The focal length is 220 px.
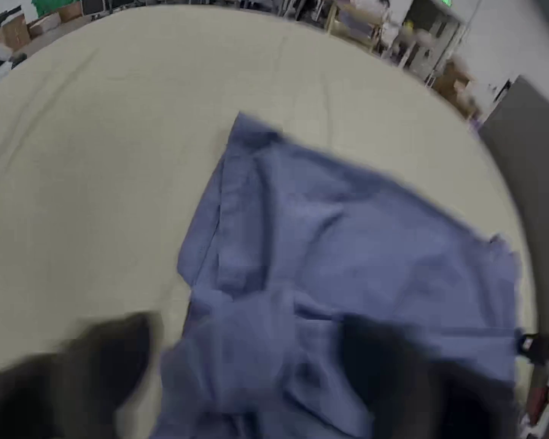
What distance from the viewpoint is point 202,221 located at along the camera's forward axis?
0.537 ft

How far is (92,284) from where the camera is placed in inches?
4.53

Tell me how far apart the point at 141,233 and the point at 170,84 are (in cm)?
22.4

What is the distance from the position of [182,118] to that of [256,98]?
0.107 m

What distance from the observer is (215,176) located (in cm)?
18.4

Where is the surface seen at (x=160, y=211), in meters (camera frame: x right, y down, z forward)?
(-0.091, -0.007, 0.157)

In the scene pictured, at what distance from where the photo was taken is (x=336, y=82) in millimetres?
368

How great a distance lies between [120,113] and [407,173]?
396mm

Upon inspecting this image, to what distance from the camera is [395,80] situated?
57.0cm

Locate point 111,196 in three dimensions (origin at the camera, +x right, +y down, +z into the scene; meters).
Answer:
(-0.138, -0.020, 0.148)

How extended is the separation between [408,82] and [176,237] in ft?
3.221

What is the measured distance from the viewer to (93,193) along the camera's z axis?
144 mm

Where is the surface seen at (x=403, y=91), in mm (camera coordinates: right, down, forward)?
(420, -396, 531)

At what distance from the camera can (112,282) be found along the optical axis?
0.400 ft

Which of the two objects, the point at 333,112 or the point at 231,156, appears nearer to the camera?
the point at 231,156

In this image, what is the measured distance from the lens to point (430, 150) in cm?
36.5

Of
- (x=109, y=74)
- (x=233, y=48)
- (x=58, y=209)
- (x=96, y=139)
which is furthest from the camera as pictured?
(x=233, y=48)

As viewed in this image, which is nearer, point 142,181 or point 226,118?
point 142,181

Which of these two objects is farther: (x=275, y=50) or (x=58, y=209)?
(x=275, y=50)

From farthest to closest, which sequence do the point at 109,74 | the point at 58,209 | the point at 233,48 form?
1. the point at 233,48
2. the point at 109,74
3. the point at 58,209

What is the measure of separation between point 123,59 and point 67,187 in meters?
0.300

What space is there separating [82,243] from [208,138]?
0.155m

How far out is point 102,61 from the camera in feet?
0.802
